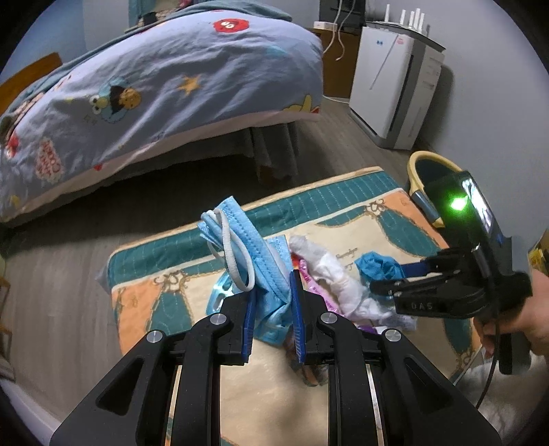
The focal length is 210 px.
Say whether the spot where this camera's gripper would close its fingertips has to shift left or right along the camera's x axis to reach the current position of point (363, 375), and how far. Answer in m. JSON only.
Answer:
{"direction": "right", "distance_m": 0.025}

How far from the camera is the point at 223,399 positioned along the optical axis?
164mm

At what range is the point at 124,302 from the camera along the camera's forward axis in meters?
0.216

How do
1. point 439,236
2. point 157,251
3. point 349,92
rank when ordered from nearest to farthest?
1. point 157,251
2. point 439,236
3. point 349,92

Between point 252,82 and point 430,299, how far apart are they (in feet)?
1.377

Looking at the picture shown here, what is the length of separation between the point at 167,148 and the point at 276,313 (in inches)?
17.75

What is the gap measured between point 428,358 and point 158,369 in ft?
0.984

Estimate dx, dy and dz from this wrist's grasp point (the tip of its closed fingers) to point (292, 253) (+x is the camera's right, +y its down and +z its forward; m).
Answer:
(0.021, -0.004, 0.114)

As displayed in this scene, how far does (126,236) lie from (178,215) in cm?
19.2

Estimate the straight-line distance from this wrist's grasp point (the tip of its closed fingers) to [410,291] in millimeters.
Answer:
117

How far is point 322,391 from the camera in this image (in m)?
0.174

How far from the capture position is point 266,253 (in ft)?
0.371

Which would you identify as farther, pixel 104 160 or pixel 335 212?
pixel 104 160

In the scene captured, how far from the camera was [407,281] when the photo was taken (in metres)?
0.171

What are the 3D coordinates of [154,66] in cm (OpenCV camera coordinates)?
(-25.6, -34.4, 29.7)

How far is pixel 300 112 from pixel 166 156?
352 millimetres

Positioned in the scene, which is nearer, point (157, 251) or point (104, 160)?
point (157, 251)

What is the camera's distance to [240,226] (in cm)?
11.8

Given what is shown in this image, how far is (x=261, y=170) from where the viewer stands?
607mm

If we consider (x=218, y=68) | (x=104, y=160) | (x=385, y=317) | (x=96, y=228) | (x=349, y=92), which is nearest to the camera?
(x=385, y=317)

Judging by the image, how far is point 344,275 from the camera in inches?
8.69

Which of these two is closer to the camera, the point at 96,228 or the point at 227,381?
the point at 227,381

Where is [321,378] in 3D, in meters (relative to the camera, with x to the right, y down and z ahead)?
(0.051, 0.166, 0.184)

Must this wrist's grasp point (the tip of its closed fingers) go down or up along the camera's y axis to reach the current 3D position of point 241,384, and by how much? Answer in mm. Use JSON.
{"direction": "down", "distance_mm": 133}

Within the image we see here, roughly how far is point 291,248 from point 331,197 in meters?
0.135

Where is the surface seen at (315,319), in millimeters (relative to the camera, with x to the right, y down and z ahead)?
(16, 36, 76)

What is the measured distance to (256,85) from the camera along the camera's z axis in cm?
33.2
